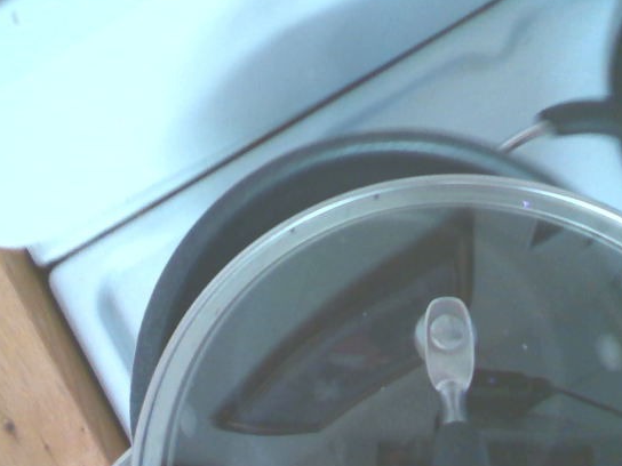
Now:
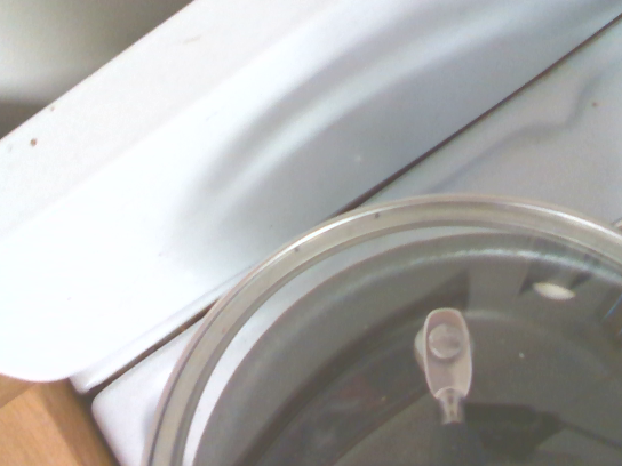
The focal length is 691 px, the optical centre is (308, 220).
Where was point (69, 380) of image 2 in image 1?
[27, 251]
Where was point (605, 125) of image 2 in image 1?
[533, 60]
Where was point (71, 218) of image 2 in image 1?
[45, 89]
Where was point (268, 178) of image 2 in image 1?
[226, 75]
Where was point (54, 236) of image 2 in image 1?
[28, 104]
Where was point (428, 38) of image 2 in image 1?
out of view
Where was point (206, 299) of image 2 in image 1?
[162, 189]
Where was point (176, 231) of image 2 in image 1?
[139, 115]
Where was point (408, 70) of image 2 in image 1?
out of view
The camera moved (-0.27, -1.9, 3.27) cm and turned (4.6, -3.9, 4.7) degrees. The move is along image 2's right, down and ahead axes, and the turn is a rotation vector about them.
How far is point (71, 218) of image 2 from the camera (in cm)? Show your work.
In image 1: (45, 89)
Lens distortion: small
Without the rotation = (45, 89) rotated by (-4.6, 3.9, -4.7) degrees = (93, 167)
Shift in y = 167 - 218 = -51 px
Pixels from centre = 167 - 220 = -53 px
Depth = (focal length · move down - pixels from centre · move ahead) / shift = (691 · (-1.9) - (-53) · 3.27) / (-51) = (-1312.9 - (-173.31)) / (-51) = -1139.59 / (-51) = 22.3 cm
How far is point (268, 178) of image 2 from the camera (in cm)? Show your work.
In image 1: (226, 75)
Lens distortion: small
Without the rotation = (226, 75) rotated by (-4.6, 3.9, -4.7) degrees = (265, 138)
Shift in y = 138 - 178 = -40 px
Pixels from centre = 138 - 220 = -82 px
Depth = (focal length · move down - pixels from centre · move ahead) / shift = (691 · (-1.9) - (-82) · 3.27) / (-40) = (-1312.9 - (-268.14)) / (-40) = -1044.76 / (-40) = 26.1 cm
